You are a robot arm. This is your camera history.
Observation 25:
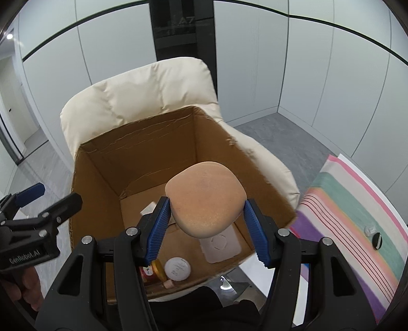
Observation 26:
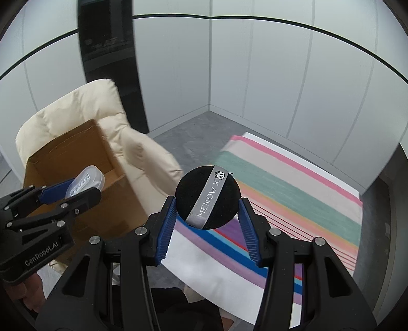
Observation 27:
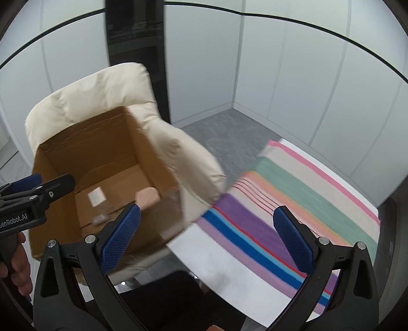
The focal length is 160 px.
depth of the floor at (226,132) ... 1.34 meters
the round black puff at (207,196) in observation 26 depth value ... 0.11 meters
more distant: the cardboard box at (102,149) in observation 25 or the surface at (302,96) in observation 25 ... the surface at (302,96) in observation 25
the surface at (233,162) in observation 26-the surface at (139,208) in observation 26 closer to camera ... the surface at (139,208) in observation 26
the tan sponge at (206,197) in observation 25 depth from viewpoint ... 0.11 meters
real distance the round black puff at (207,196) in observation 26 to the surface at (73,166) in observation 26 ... 0.53 meters
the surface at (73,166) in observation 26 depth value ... 0.40 meters
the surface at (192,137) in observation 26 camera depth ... 1.35 meters
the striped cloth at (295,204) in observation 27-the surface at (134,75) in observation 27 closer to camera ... the striped cloth at (295,204) in observation 27
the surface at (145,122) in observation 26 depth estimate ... 1.21 meters
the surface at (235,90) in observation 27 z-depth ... 1.49 meters
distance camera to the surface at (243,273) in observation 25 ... 0.26 meters
